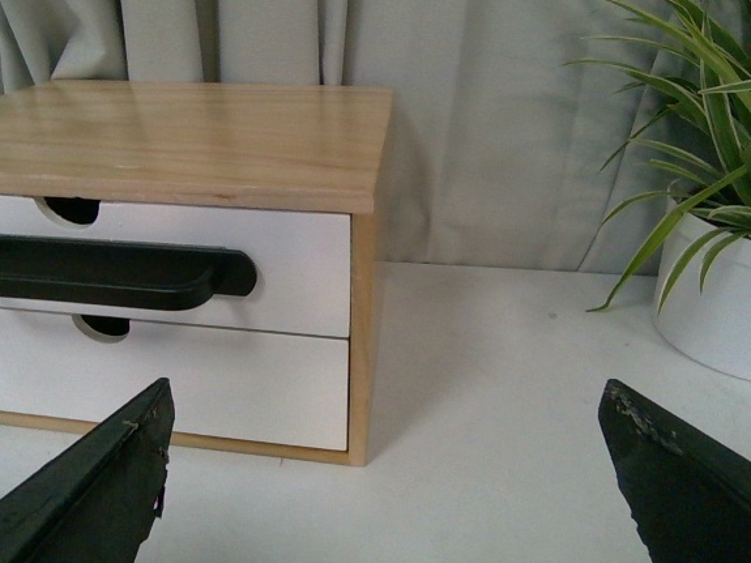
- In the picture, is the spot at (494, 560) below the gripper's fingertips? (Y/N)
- Y.
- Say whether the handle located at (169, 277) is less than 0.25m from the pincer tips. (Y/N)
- Y
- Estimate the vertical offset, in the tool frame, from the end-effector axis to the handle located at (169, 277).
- Go 7.0cm down.
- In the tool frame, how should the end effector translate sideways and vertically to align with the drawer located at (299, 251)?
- Move 2.7cm left and 5.8cm down.
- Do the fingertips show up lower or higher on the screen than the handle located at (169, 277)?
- In the camera image, the fingertips appear lower than the handle located at (169, 277).
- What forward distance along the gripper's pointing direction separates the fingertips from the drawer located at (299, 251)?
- 17.0cm forward.
